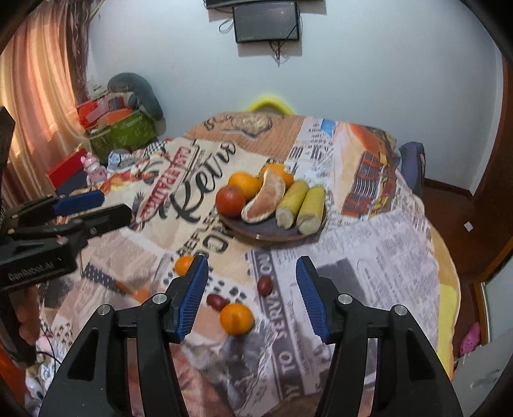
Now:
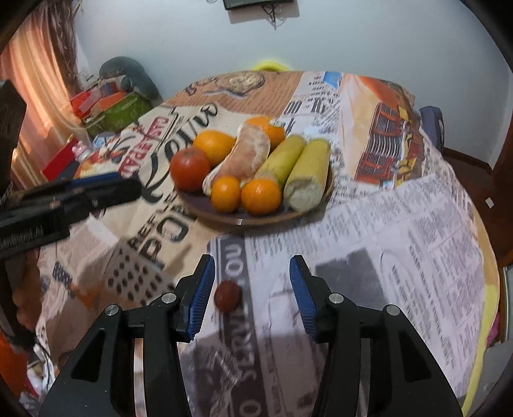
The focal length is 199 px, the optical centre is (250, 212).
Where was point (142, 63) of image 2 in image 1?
[151, 82]
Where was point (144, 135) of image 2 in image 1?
[171, 162]
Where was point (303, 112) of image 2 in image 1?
[304, 158]
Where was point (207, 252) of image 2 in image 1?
[245, 260]
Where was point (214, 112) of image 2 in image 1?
[233, 151]
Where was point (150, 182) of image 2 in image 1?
[186, 206]
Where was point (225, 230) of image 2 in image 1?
[258, 245]
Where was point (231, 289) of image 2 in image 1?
[268, 281]
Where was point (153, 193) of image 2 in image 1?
[191, 215]
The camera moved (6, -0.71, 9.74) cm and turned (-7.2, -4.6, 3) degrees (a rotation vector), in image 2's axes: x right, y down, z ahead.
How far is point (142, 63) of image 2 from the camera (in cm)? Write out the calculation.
In image 1: (151, 82)
Lens distortion: too large to triangulate
Depth ≈ 102.3 cm
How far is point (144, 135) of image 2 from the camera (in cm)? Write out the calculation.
In image 1: (171, 162)
Lens distortion: too large to triangulate
Depth ≈ 37.1 cm
